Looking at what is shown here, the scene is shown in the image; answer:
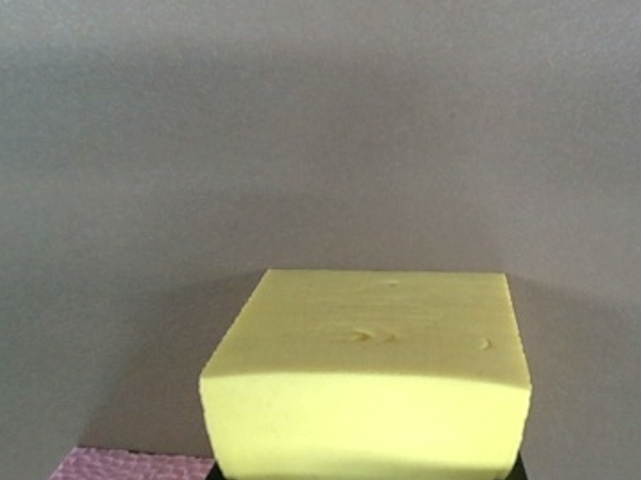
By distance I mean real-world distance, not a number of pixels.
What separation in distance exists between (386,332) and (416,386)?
0.070 feet

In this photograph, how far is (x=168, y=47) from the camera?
6.92 inches

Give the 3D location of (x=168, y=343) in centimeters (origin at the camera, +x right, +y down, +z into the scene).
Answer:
(-4.1, 2.8, 19.9)

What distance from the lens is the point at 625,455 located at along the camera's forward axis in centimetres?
18.7

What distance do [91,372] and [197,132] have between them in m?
0.076

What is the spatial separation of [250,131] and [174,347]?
0.213ft

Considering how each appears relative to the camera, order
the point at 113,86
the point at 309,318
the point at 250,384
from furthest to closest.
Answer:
1. the point at 113,86
2. the point at 309,318
3. the point at 250,384

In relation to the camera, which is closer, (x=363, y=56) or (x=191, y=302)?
(x=363, y=56)

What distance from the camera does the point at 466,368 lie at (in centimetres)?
13.2

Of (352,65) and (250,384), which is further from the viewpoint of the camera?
(352,65)

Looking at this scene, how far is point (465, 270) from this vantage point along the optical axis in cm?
17.9

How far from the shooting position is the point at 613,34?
15.7 cm

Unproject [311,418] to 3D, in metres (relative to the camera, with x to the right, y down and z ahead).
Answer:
(-0.001, 0.034, 0.134)

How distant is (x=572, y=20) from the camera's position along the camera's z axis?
157mm

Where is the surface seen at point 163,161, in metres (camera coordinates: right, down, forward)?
(-0.040, -0.020, 0.184)

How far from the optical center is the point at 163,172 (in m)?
0.185

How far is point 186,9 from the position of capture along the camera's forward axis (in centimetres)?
17.2

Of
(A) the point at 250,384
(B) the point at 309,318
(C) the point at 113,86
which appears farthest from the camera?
(C) the point at 113,86

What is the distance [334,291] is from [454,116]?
0.052 metres

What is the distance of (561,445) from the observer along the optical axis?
189 mm

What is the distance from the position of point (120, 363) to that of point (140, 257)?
0.106ft

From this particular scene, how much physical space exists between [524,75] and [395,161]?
0.038 metres

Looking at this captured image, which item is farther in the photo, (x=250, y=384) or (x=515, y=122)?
(x=515, y=122)
